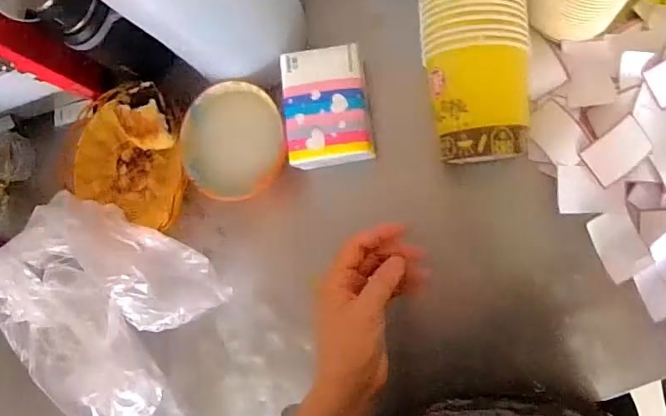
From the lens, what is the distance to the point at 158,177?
1.966 feet

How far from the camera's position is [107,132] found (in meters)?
0.61

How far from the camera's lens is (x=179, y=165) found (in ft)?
1.87

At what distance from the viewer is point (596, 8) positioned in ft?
1.52

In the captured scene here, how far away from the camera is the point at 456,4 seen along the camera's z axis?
467 mm

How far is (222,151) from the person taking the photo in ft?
1.81

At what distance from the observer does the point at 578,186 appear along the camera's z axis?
20.17 inches

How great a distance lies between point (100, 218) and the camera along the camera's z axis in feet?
1.73

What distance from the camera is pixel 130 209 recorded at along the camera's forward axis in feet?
1.96
